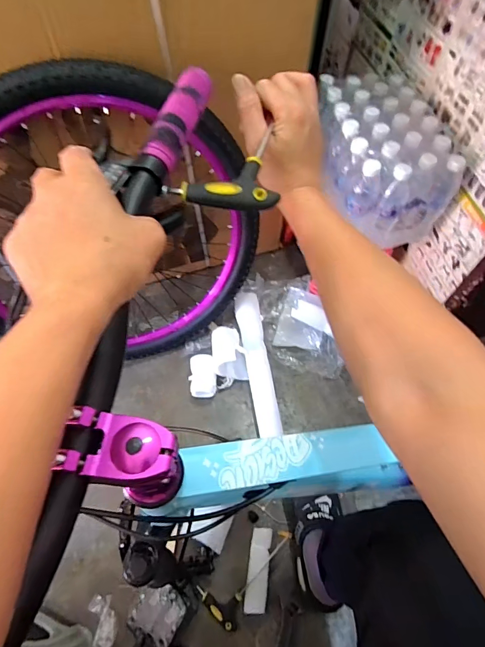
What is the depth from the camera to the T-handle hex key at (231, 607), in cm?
78.6
